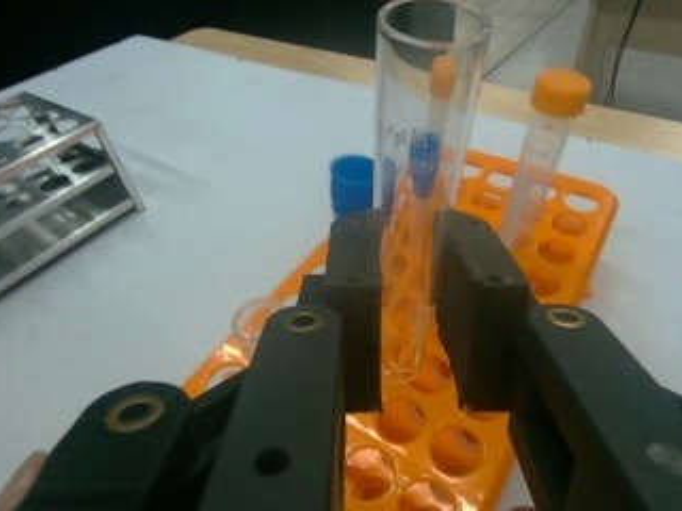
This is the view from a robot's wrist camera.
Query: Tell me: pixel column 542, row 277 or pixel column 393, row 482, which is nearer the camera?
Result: pixel column 393, row 482
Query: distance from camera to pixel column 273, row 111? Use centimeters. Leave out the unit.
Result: 45.5
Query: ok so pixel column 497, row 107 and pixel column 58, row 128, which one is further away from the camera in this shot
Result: pixel column 497, row 107
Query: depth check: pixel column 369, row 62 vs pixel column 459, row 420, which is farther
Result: pixel column 369, row 62
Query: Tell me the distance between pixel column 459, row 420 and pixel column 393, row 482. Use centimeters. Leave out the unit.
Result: 3.2
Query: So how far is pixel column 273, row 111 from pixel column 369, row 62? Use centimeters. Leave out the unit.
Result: 17.8
